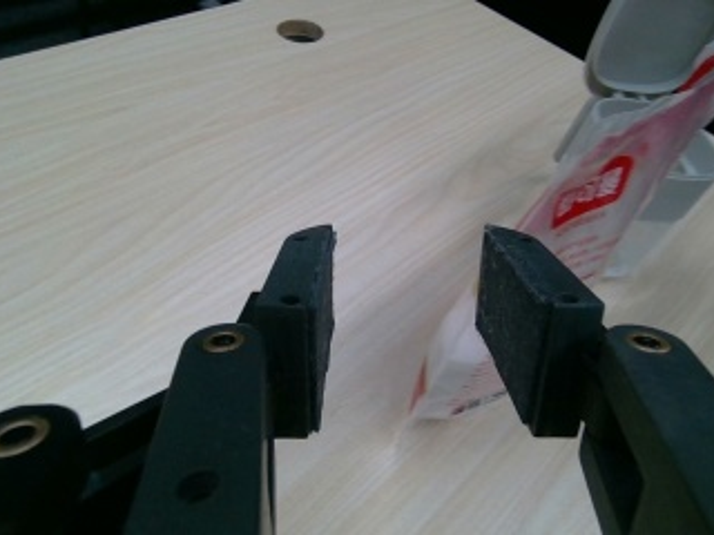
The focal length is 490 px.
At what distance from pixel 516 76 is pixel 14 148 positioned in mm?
462

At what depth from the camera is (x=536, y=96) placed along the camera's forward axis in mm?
493

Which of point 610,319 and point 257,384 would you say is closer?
point 257,384

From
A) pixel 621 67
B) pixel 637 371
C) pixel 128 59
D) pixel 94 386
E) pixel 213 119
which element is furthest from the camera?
pixel 128 59

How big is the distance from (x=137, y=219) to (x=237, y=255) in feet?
0.245

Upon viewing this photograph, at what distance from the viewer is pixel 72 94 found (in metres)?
0.405

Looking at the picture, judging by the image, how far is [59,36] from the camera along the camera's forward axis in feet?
4.992

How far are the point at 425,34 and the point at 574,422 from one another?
0.543 metres

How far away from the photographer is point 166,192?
0.352m

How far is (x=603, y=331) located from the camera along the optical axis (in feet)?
0.256

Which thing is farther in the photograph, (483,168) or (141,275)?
(483,168)

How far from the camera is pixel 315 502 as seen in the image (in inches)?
9.41

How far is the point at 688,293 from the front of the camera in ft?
1.153

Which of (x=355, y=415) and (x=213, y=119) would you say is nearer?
(x=355, y=415)

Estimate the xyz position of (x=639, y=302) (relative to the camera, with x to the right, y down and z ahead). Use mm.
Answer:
(204, 25, 341)

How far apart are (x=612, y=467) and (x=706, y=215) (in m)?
0.440

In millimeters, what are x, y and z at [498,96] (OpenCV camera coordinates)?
(143, -172, 482)

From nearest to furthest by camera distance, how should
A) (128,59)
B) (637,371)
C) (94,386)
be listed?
(637,371)
(94,386)
(128,59)

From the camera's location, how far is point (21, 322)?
280 millimetres

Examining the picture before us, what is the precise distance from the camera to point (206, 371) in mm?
68

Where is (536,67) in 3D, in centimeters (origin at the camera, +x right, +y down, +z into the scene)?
(20.0, -22.2, 53.0)

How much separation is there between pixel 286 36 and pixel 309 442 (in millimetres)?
428

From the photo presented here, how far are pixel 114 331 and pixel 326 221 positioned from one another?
15.4cm
